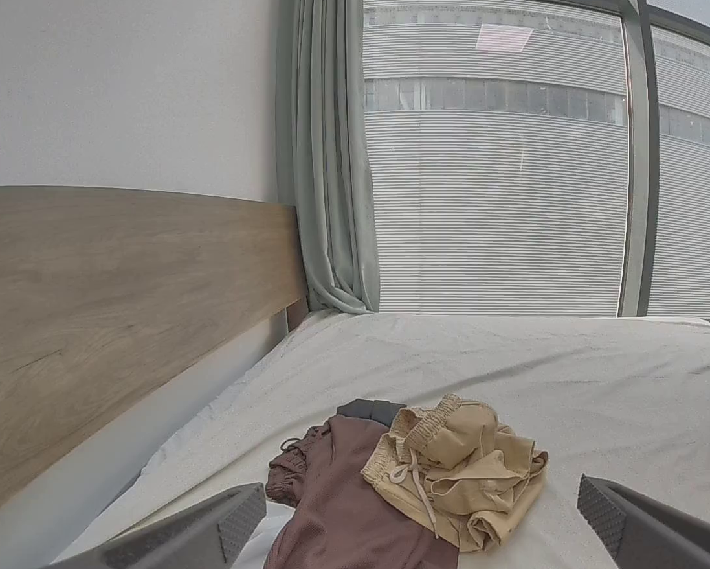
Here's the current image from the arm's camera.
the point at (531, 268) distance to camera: 1487 millimetres.
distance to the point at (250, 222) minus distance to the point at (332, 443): 593 millimetres.
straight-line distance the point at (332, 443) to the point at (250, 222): 801 millimetres.
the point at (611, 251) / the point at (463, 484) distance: 1613 millimetres.
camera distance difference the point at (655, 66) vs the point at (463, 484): 719 millimetres.
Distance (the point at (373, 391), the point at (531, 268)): 1129 millimetres.
